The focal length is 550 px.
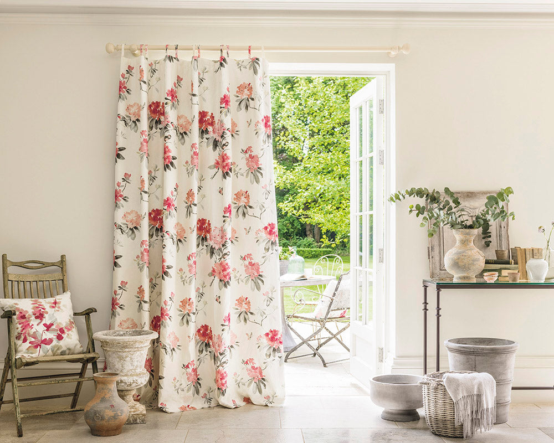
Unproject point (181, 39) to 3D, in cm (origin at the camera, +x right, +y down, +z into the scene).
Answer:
(-68, -131, 396)

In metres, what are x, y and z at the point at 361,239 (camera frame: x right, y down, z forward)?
(0.68, 0.15, 4.45)

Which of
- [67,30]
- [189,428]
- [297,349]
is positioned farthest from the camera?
[297,349]

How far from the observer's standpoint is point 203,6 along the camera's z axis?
386 centimetres

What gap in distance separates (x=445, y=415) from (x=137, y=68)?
9.82ft

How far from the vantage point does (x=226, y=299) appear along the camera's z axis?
3.71 meters

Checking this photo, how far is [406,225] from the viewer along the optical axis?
4023 millimetres

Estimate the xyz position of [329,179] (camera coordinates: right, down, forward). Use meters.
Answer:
(0.95, -0.75, 9.91)

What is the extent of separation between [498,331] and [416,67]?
2.02 m

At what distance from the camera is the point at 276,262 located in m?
3.82

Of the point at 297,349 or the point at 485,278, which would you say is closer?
the point at 485,278

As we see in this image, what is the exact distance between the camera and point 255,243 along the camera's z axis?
3.81 meters

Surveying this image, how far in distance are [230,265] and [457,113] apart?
1993 millimetres

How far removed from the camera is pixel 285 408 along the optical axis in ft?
12.4

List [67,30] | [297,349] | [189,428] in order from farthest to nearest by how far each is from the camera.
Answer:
[297,349], [67,30], [189,428]

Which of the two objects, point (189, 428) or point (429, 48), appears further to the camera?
point (429, 48)

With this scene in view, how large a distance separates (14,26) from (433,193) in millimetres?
3173

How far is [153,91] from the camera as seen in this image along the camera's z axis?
12.6ft

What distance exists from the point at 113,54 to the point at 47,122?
0.67 meters

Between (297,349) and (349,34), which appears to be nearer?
(349,34)

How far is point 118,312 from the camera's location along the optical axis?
148 inches

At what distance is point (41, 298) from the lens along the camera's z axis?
148 inches

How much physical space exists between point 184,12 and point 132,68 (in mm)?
563
